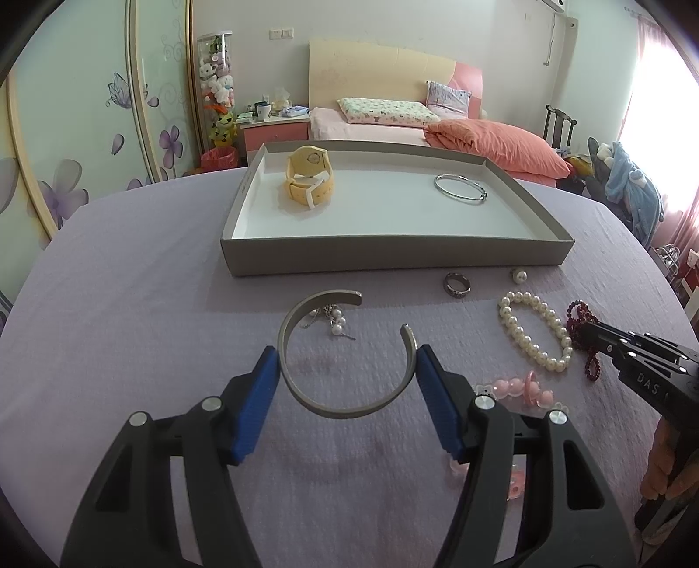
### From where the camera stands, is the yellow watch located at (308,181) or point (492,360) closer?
point (492,360)

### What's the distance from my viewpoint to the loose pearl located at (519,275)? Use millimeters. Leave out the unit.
201

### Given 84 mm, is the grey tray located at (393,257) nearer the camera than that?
no

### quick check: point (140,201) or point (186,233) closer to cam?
point (186,233)

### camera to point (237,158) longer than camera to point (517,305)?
yes

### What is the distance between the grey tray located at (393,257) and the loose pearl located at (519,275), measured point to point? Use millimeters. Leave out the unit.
117

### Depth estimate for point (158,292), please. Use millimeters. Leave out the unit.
173

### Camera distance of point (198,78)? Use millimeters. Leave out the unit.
1259

